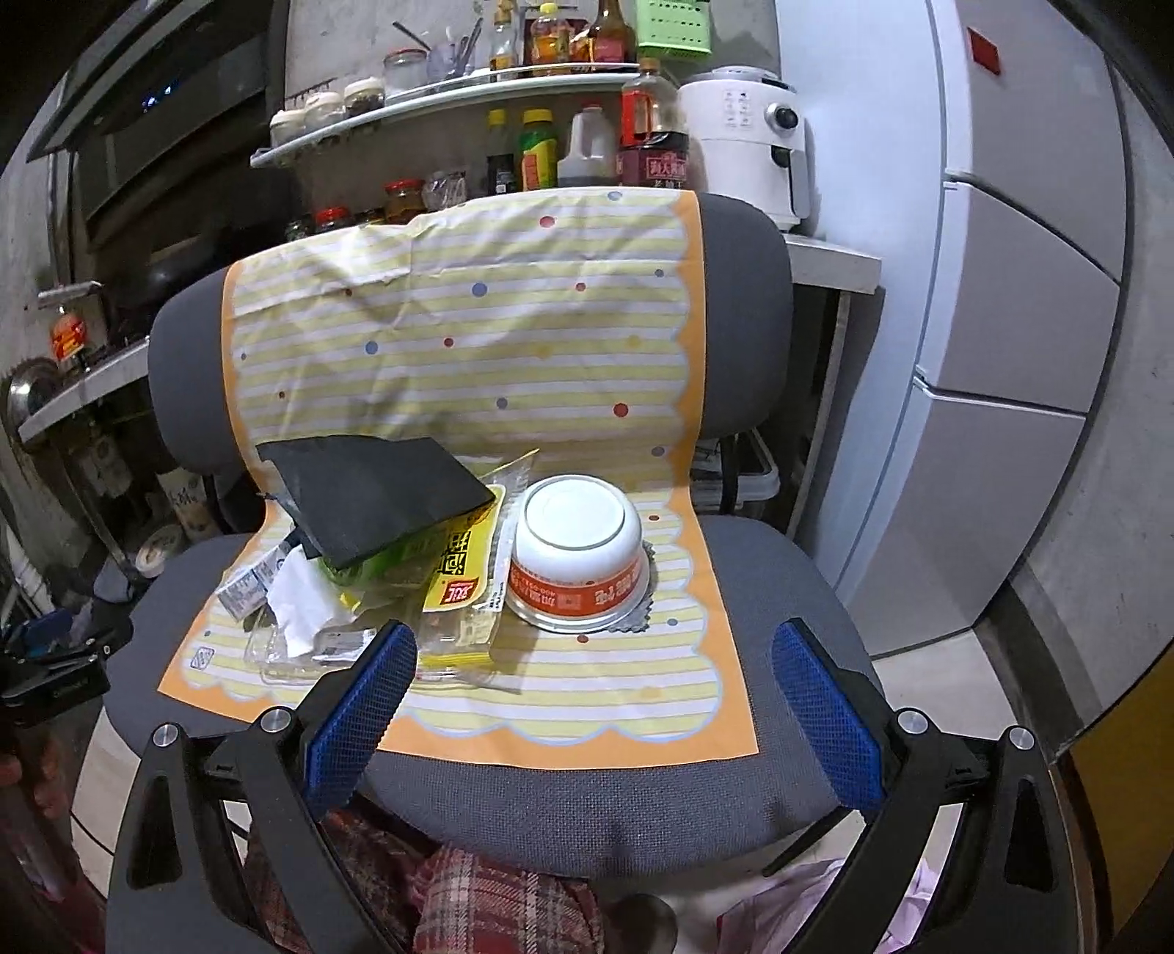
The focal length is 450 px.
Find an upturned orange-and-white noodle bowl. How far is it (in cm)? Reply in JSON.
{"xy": [577, 558], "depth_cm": 35.0}
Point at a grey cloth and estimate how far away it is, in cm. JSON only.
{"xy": [632, 621], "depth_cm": 38.6}
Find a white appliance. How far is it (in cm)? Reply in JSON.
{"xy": [749, 140], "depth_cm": 50.5}
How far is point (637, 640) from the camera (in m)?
0.370
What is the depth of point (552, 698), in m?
0.324
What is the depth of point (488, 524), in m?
0.371
